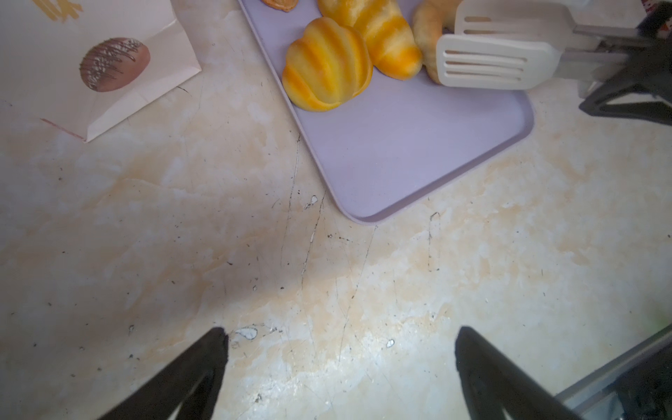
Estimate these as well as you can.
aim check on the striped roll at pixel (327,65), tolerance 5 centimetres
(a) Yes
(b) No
b
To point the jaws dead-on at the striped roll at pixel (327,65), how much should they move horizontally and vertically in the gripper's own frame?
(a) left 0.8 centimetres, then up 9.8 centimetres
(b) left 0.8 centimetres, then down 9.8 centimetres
a
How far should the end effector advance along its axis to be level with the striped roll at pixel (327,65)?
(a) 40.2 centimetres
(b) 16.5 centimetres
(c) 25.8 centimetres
b
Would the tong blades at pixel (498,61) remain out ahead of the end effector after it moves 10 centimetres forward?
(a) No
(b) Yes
b
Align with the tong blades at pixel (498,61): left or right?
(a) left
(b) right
b
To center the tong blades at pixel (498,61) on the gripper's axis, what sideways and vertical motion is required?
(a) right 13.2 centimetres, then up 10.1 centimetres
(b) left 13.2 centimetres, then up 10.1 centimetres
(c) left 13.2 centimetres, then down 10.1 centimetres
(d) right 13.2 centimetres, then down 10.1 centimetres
a
